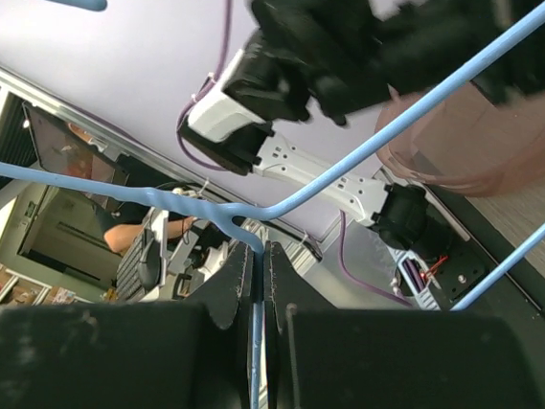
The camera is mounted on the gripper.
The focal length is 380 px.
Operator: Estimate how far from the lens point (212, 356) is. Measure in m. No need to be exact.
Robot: 0.05 m
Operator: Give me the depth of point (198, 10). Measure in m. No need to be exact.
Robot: 0.69 m
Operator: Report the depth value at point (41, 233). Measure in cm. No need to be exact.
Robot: 440 cm
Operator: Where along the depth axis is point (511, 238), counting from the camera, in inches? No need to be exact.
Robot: 20 in
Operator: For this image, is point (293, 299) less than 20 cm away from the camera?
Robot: yes
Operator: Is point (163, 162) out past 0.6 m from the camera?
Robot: yes
